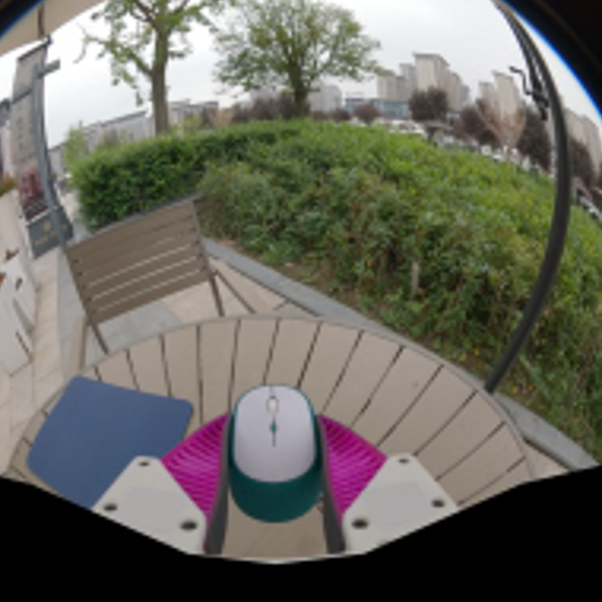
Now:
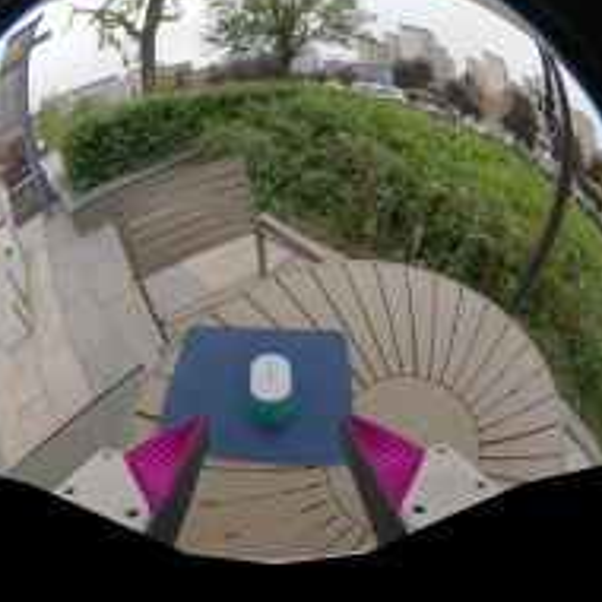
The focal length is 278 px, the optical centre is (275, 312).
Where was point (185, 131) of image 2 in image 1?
[194, 173]
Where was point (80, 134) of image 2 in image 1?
[88, 174]
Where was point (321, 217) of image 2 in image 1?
[318, 260]
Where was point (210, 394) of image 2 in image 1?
[65, 438]
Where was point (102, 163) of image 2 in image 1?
[111, 203]
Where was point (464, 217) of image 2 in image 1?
[464, 248]
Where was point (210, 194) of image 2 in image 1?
[160, 242]
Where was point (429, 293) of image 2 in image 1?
[345, 355]
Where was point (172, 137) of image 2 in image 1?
[180, 179]
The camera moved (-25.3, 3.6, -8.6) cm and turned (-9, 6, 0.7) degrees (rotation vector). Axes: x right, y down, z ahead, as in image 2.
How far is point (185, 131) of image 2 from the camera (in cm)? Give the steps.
Same point in image 1: (194, 173)
Lens distortion: too large to triangulate
Depth ≈ 259.4 cm
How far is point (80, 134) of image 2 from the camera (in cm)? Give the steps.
Same point in image 1: (88, 174)
Lens distortion: too large to triangulate
Depth ≈ 174.6 cm
